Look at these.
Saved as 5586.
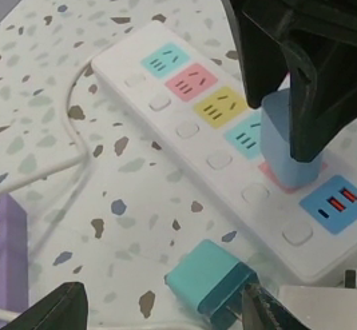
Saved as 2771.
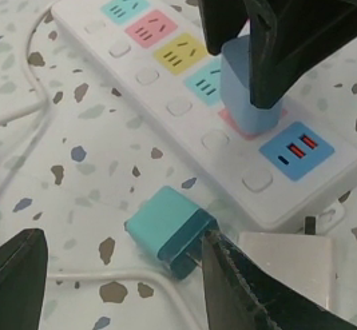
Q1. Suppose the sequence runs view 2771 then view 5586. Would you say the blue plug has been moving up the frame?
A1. No

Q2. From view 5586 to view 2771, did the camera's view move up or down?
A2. Down

